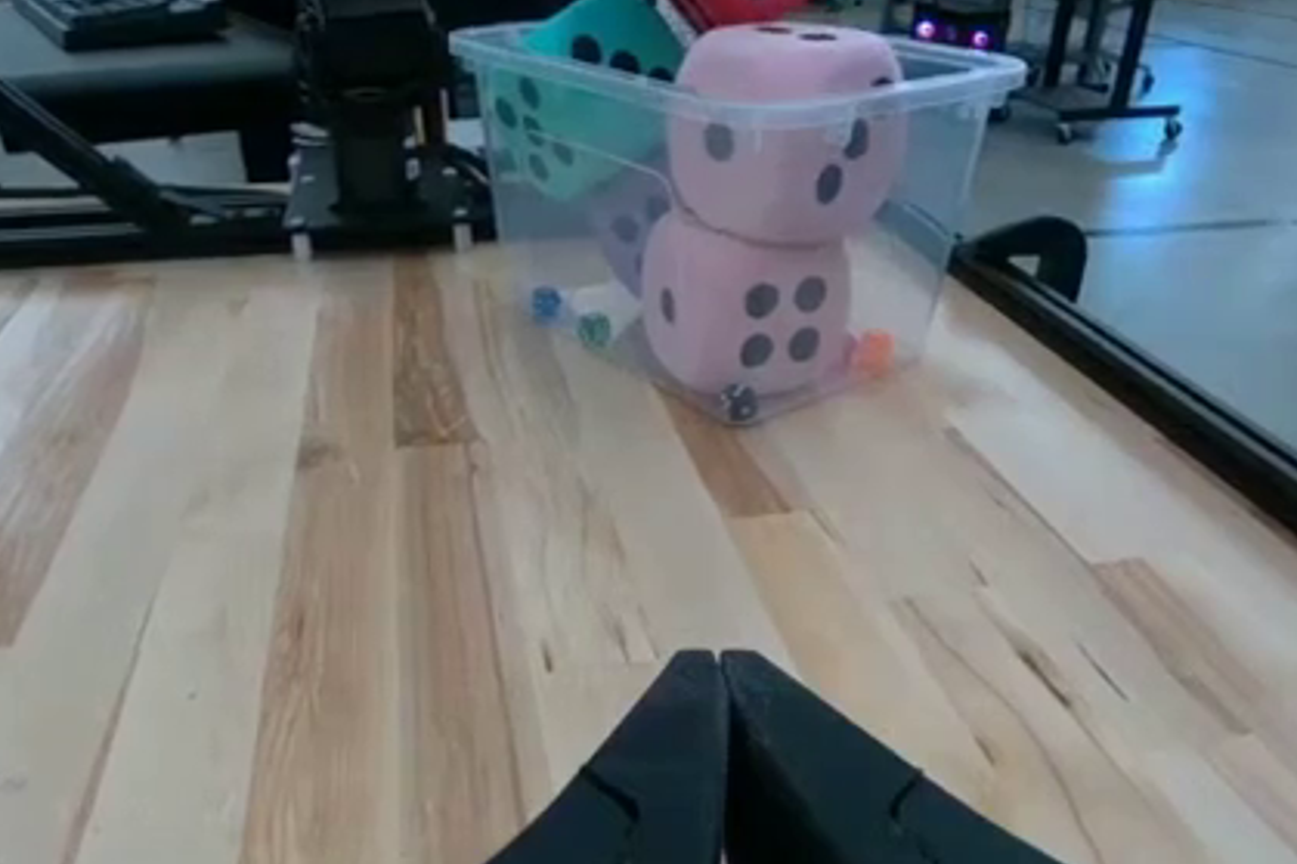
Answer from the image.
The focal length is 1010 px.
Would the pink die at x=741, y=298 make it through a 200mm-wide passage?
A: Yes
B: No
A: Yes

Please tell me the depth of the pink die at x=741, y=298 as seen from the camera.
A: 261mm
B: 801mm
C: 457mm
C: 457mm

